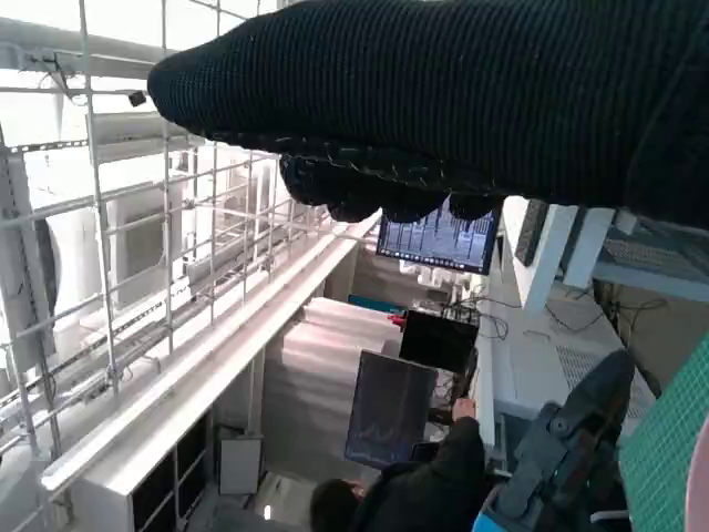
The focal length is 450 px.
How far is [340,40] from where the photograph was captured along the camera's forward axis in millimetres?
65

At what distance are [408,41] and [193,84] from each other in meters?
0.037

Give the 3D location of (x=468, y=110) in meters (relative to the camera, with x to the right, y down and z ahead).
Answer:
(0.016, -0.021, 0.061)

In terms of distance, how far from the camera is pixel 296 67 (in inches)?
2.64

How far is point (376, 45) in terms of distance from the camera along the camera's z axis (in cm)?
6.3

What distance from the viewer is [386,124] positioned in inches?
2.58

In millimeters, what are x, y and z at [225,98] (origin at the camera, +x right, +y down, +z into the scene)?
(-21, -27, 73)

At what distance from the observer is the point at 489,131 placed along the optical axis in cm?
6.1

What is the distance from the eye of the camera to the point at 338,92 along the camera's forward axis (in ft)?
0.215

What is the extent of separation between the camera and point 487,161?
63mm

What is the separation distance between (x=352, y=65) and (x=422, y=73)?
0.033ft

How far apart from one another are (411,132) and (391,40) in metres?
0.013

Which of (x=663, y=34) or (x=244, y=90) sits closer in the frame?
(x=663, y=34)

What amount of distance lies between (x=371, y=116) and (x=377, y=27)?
12 millimetres

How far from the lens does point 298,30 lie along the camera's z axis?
67mm
